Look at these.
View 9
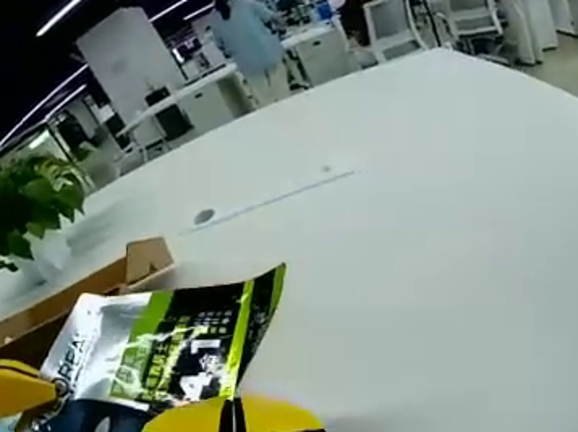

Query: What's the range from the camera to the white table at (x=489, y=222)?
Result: 299 millimeters
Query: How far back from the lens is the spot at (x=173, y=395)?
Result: 135 millimeters
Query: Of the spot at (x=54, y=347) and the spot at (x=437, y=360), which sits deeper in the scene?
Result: the spot at (x=437, y=360)
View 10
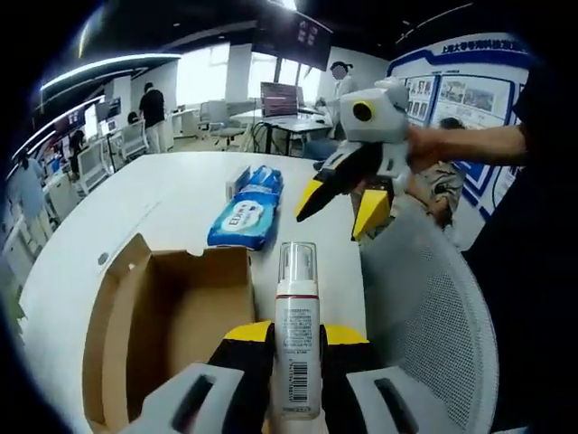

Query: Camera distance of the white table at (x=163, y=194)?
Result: 482 millimeters
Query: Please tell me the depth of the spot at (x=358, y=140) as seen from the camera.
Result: 203 millimeters
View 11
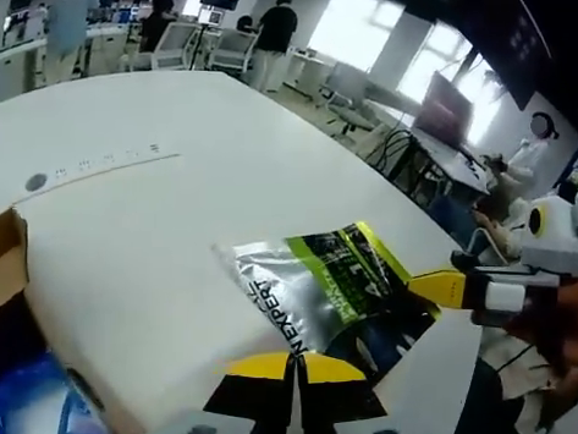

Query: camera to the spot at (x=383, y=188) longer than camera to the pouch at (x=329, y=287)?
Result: yep
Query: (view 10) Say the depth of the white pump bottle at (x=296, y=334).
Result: 95 millimeters
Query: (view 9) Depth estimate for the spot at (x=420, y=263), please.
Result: 298 millimeters
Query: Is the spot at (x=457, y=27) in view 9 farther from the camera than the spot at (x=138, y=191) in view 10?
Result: yep
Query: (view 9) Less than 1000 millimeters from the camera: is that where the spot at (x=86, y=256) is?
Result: yep
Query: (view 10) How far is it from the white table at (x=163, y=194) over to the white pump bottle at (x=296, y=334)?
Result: 603 millimeters
